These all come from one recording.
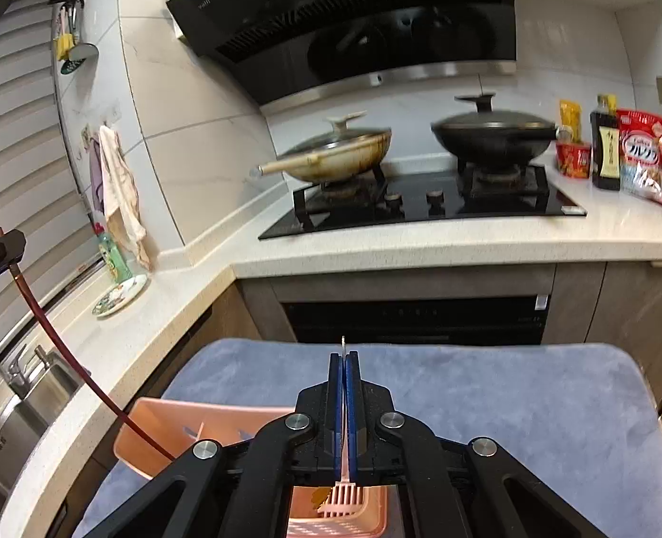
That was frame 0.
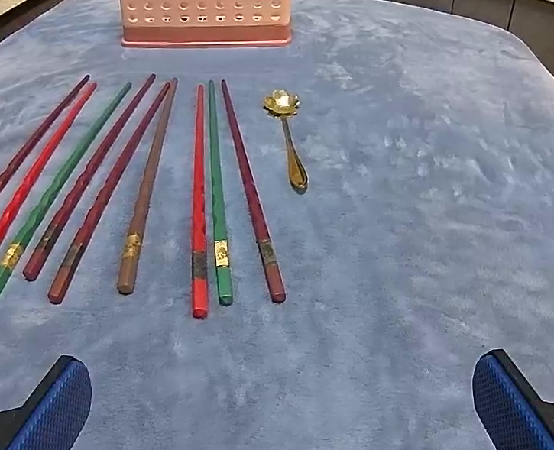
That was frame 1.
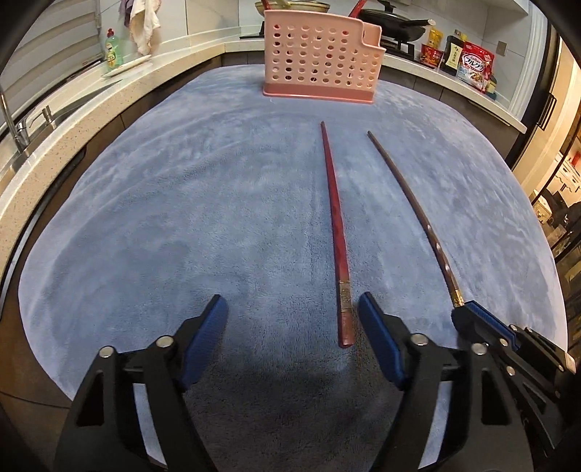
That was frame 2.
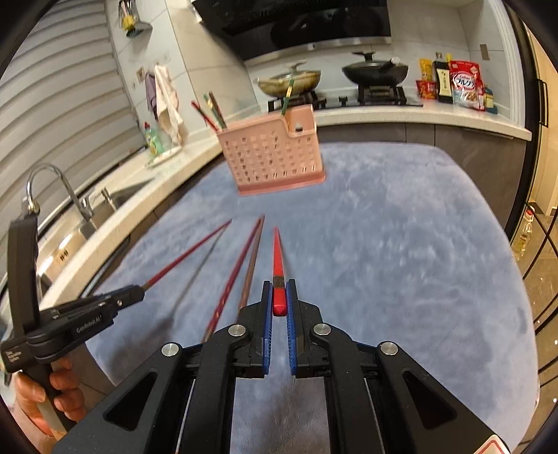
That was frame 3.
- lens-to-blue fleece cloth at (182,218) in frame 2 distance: 15.4 cm
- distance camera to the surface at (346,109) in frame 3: 69.1 cm
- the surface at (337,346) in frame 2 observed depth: 11.2 cm
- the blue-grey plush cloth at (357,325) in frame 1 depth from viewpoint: 23.1 cm
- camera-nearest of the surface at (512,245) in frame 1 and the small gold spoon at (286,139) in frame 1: the surface at (512,245) in frame 1
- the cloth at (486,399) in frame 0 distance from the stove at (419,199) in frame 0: 51.0 cm
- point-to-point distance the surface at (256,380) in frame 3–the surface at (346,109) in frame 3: 84.7 cm
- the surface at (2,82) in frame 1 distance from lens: 41.4 cm
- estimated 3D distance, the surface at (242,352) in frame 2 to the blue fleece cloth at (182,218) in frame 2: 10.5 cm
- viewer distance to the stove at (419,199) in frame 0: 67.1 cm
